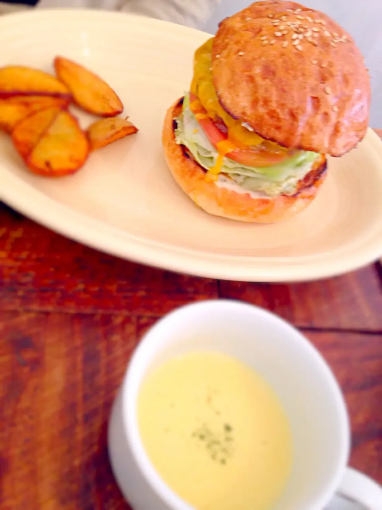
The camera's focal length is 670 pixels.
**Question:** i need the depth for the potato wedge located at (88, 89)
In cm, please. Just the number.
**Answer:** 44.3

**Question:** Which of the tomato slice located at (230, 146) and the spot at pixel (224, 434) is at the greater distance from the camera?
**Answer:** tomato slice located at (230, 146)

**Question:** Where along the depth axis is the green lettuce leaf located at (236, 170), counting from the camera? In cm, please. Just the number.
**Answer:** 41.5

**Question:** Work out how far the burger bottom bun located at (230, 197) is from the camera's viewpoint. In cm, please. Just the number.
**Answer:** 41.3

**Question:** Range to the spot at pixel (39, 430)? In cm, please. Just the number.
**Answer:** 30.6

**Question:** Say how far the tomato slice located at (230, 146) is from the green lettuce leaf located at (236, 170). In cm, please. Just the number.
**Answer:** 1.8

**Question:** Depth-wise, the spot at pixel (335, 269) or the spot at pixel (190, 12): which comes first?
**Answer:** spot at pixel (335, 269)

